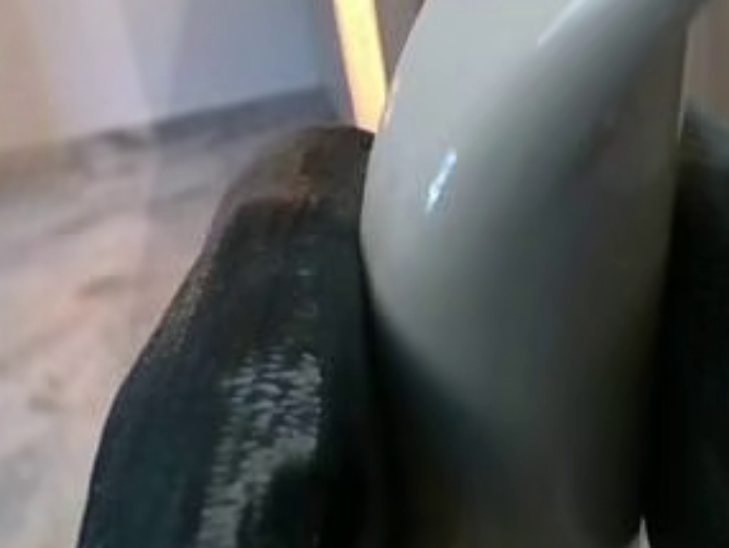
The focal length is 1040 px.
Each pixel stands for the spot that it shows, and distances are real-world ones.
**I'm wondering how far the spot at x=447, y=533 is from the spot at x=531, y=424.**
1.2 centimeters

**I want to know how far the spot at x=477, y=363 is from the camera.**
6.6 centimeters

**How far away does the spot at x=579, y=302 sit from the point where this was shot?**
6.3 centimeters

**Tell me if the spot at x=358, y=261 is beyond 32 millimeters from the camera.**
yes

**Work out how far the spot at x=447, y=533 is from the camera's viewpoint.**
7.6 centimeters

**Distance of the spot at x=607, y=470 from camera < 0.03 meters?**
no

